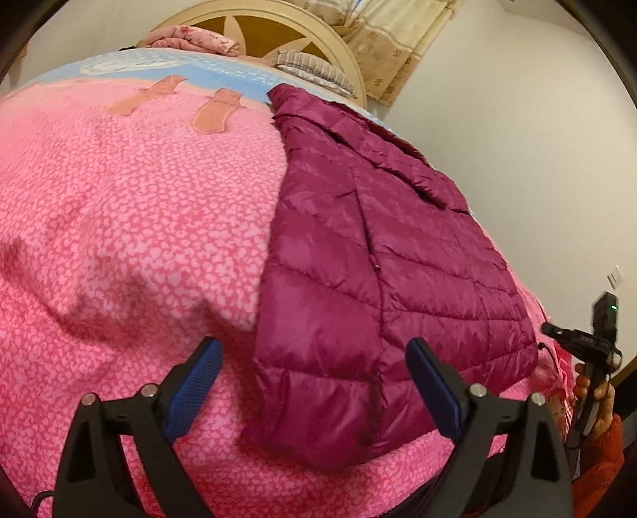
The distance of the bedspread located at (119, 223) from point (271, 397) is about 11.3 centimeters.
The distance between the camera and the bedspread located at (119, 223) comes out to 9.4 centimeters.
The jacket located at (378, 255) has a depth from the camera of 16.8 centimeters.
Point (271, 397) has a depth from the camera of 9.0 centimeters.
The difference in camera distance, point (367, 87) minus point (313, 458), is 138.3 centimeters.
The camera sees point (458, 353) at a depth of 16.6 centimeters.
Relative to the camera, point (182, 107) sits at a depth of 19.9 centimeters.
